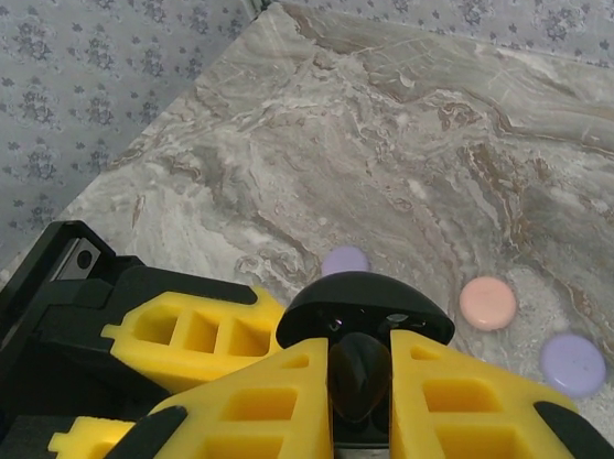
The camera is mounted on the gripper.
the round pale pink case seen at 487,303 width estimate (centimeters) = 4.9
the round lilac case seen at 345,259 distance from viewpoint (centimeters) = 44.5
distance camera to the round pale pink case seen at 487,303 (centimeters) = 38.9
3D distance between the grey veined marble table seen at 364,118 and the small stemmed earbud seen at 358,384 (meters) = 0.513
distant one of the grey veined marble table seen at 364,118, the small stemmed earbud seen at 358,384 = grey veined marble table
